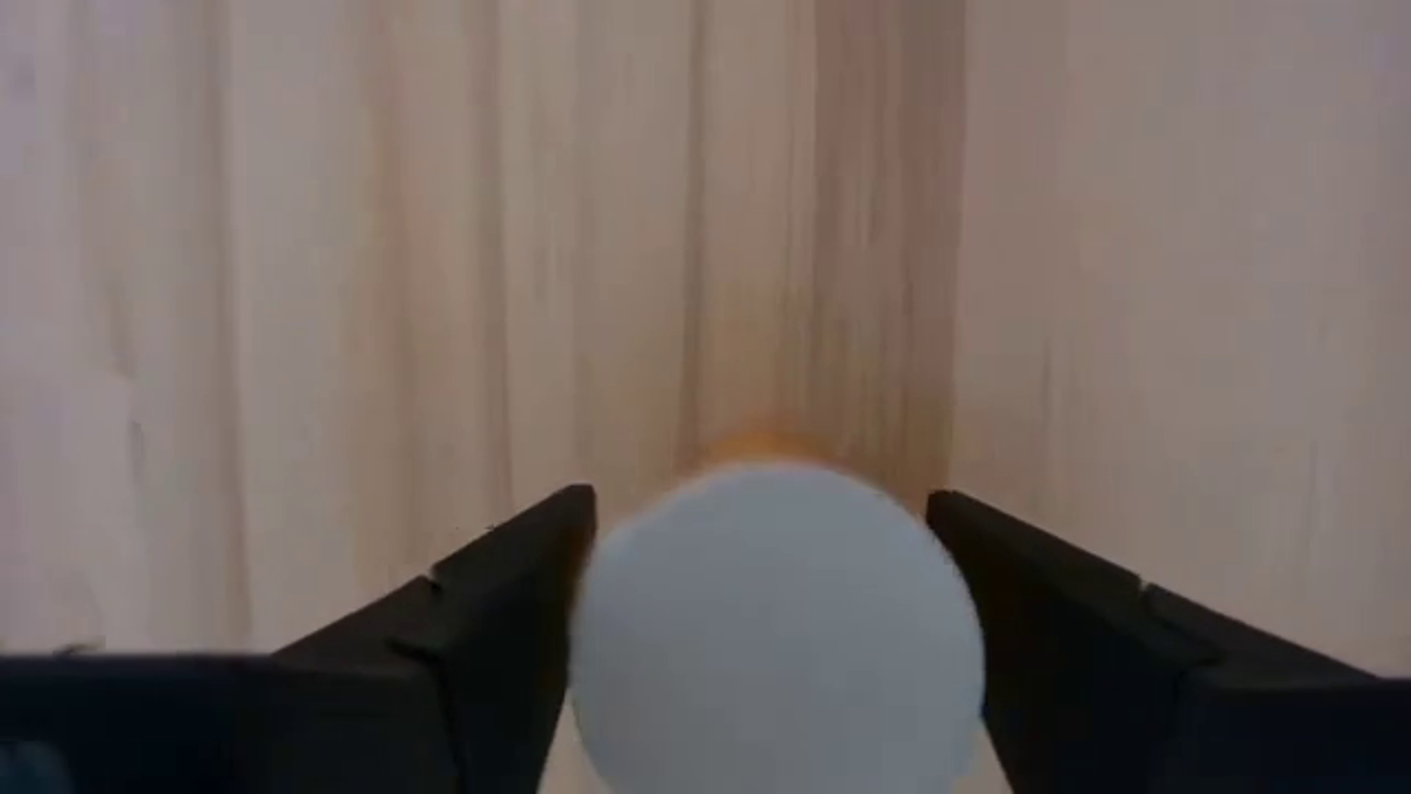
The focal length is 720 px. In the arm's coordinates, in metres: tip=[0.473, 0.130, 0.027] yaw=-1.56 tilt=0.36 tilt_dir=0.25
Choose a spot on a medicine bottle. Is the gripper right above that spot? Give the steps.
Medicine bottle: at (770, 618)
Going straight down, the gripper lands at: (776, 528)
Error right in the image ≈ -0.001 m
Error up in the image ≈ -0.003 m
Image right, in the arm's axes = (cos(yaw), sin(yaw)) = (cos(-1.56), sin(-1.56)) = (0.011, -1.000)
Image up, in the arm's axes = (-sin(yaw), cos(yaw)) = (1.000, 0.011)
Move = error right * image right + error up * image up = -0.001 * (0.011, -1.000) + (-0.003) * (1.000, 0.011) = (-0.003, 0.001) m
New position = tip + move = (0.473, 0.130) + (-0.003, 0.001) = (0.470, 0.131) m
Distance to move = sqrt((-0.003)^2 + 0.001^2) = 0.003 m
Lined up (within 0.02 m)? 0.003 < 0.02, so yes
